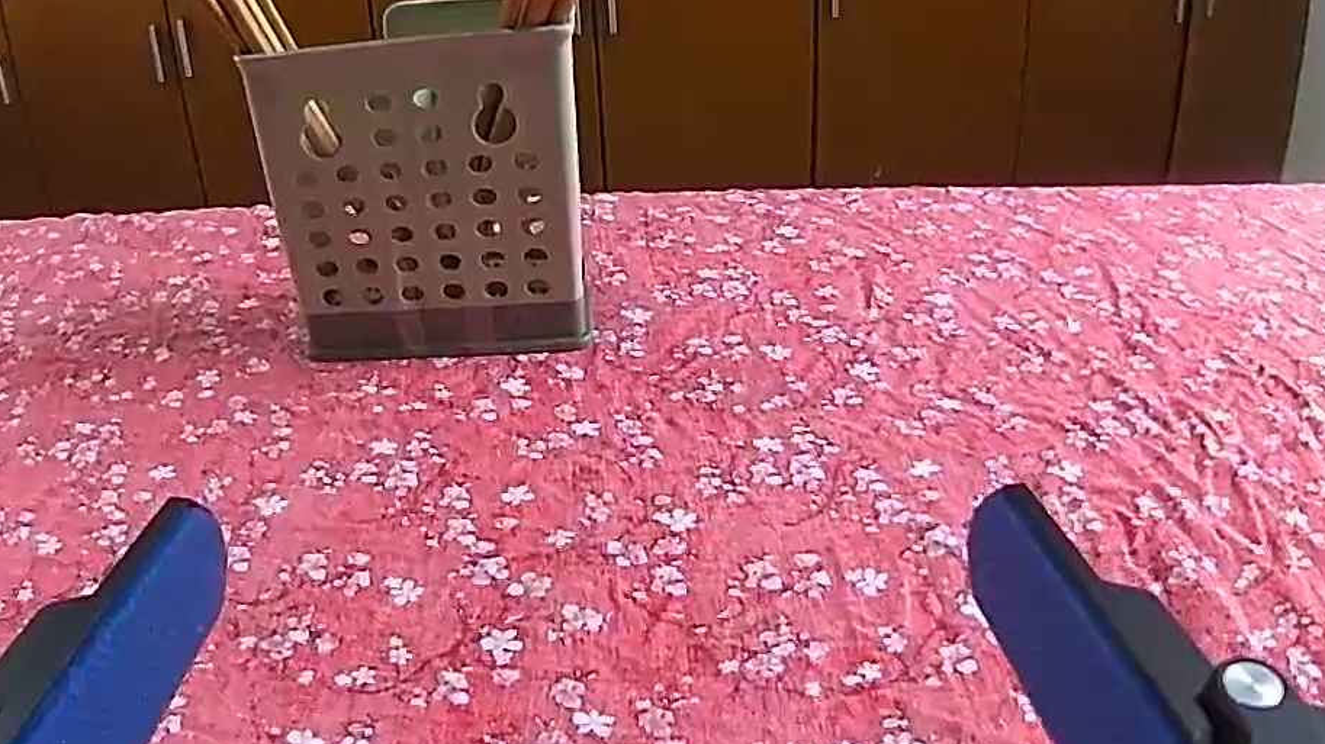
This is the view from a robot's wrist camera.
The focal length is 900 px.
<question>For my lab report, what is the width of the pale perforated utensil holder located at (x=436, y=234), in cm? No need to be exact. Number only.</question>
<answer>13</answer>
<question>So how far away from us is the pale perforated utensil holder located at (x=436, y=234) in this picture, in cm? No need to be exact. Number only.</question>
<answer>37</answer>
